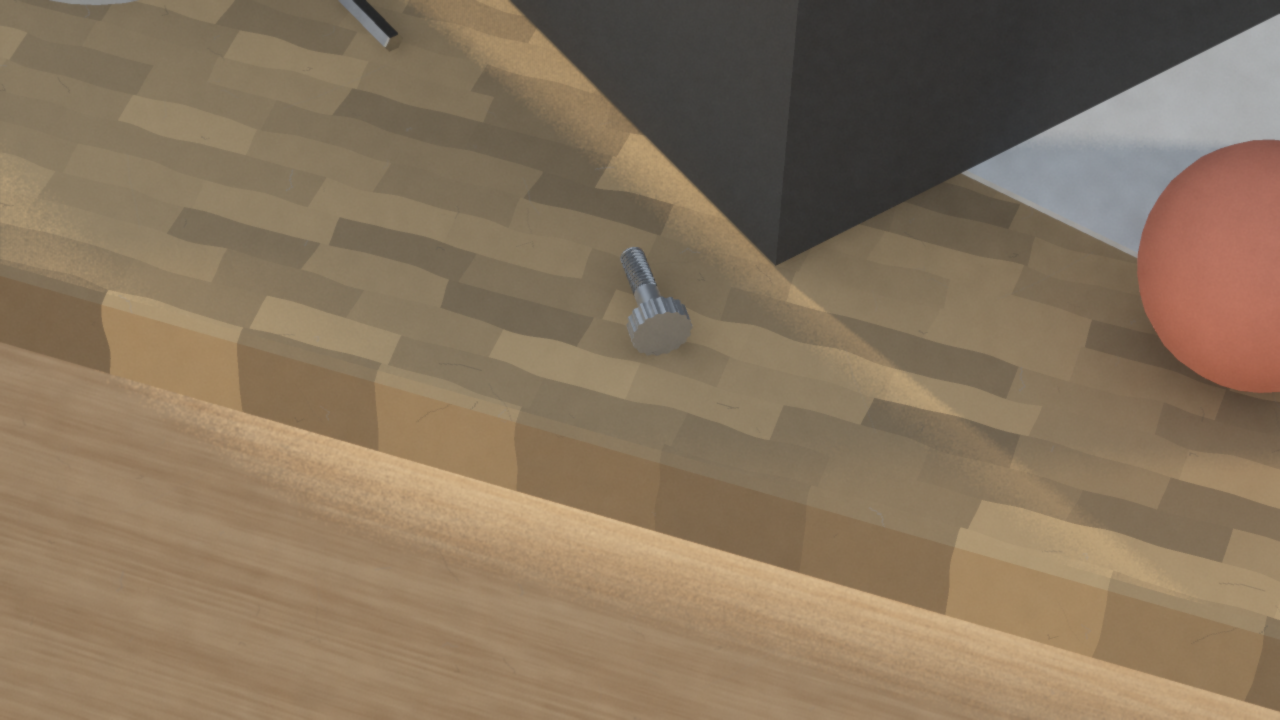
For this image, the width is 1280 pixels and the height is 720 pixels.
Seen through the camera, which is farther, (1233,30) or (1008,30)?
(1233,30)

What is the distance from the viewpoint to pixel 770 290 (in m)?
0.745

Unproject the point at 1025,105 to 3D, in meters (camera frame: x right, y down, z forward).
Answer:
(0.093, -0.062, 0.768)

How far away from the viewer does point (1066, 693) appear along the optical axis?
1.459m

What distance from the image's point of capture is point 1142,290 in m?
0.710

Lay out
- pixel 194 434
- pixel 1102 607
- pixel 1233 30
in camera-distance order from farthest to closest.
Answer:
1. pixel 194 434
2. pixel 1233 30
3. pixel 1102 607

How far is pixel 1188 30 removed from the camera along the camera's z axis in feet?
2.596

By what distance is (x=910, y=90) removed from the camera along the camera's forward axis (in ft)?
2.409

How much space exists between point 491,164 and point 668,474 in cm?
10.3

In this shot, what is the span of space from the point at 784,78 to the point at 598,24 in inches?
3.17

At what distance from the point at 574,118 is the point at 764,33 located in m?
0.090

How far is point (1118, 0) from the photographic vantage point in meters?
0.763

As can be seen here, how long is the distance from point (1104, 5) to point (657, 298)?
0.134m

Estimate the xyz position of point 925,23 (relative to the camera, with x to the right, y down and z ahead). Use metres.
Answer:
(0.065, -0.076, 0.721)

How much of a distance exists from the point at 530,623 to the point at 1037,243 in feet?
2.460

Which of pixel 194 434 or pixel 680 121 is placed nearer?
pixel 680 121

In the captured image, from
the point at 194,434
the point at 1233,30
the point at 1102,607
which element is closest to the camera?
the point at 1102,607

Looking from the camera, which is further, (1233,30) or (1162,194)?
(1233,30)

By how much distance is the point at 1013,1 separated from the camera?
0.736 metres

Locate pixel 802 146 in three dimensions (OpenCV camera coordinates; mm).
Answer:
(37, -49, 723)

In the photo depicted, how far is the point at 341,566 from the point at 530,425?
79.3cm

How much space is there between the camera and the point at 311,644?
4.808ft

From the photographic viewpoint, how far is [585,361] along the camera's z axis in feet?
2.388
